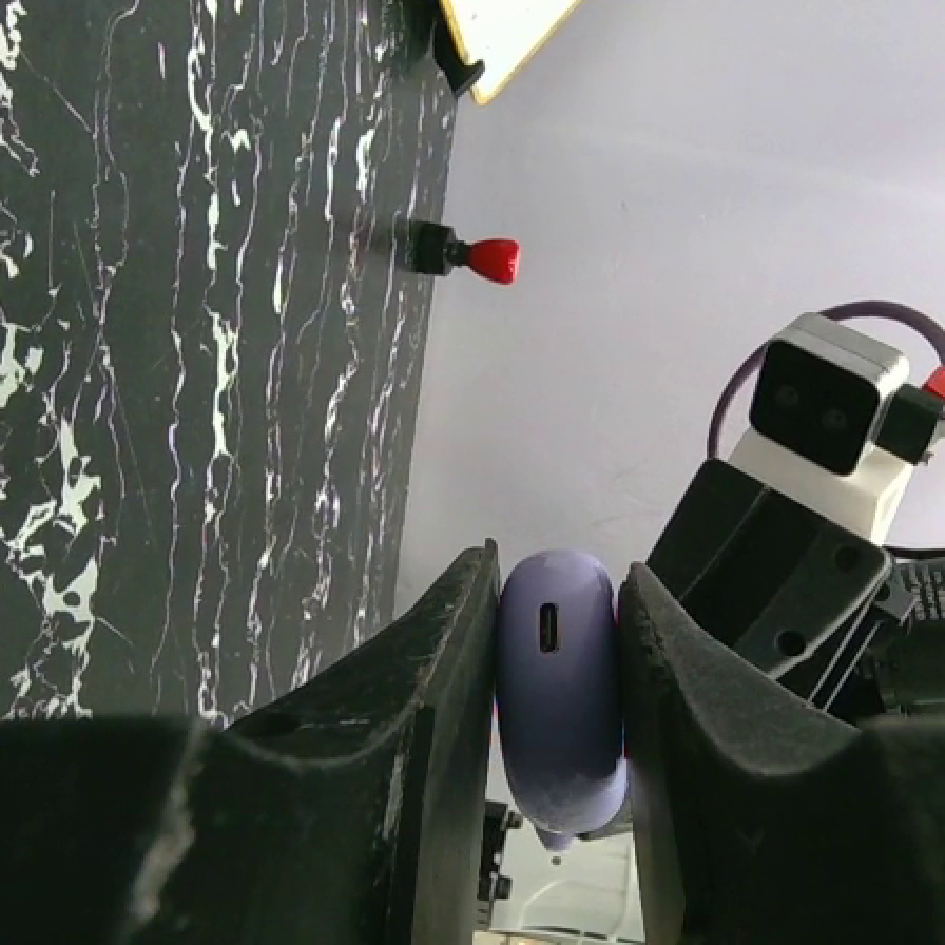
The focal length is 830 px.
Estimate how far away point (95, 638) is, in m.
0.28
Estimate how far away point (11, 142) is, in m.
0.20
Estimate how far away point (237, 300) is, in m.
0.35
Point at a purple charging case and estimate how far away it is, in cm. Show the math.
Position in the image: (562, 722)
Edge pixels: (549, 551), (568, 839)
Apparent span = sqrt((568 - 549)^2 + (839 - 551)^2) = 289 px
Real span ≈ 4.9 cm
Depth = focal length * real span / apparent span = 830 * 4.9 / 289 = 14.1 cm
